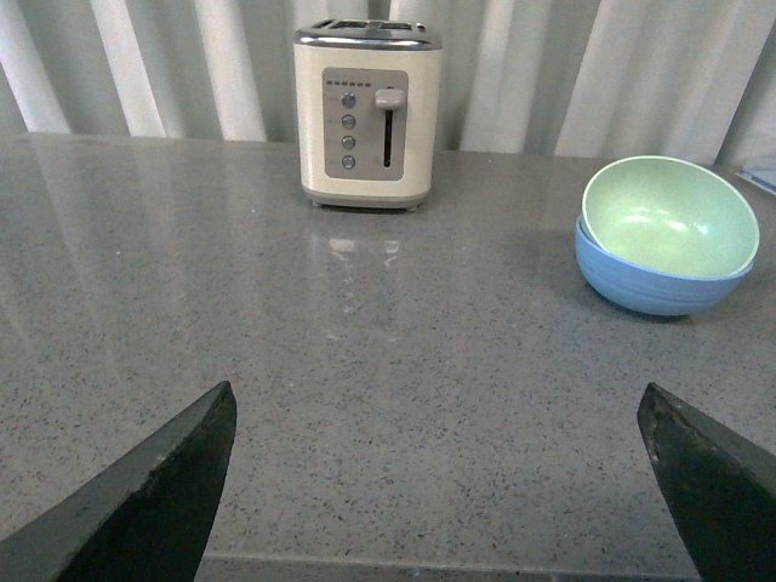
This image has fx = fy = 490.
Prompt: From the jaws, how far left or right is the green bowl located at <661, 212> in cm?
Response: 24.6 centimeters to the right

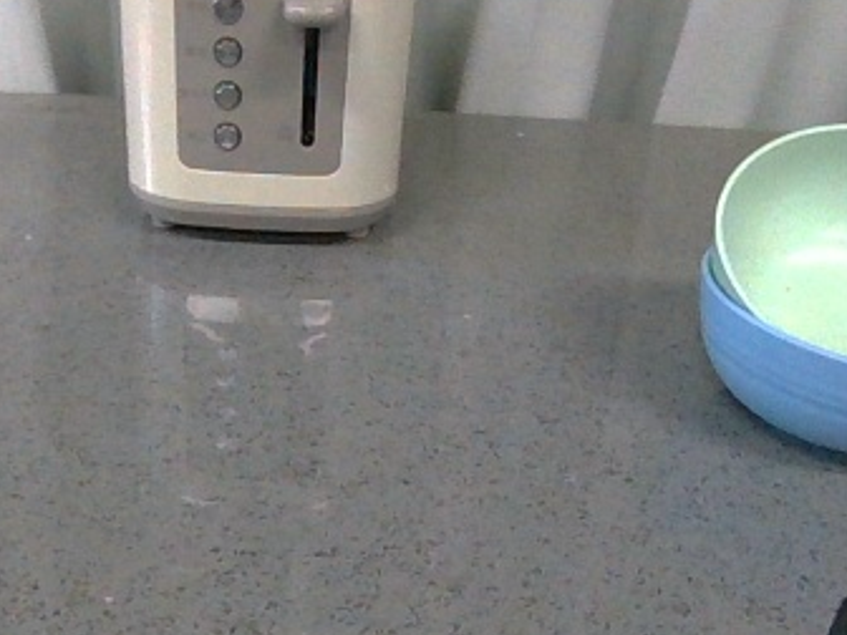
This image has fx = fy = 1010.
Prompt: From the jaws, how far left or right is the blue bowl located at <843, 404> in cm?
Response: 18.8 centimeters to the right

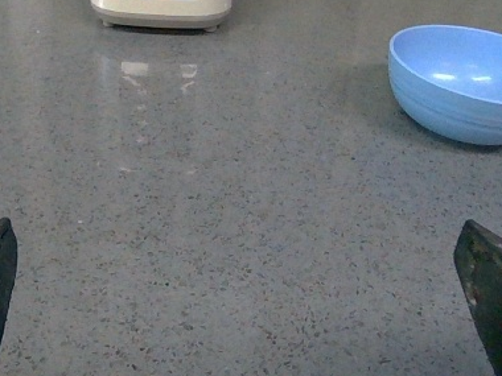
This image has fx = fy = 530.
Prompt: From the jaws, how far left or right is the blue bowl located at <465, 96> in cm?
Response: 18.1 centimeters to the right

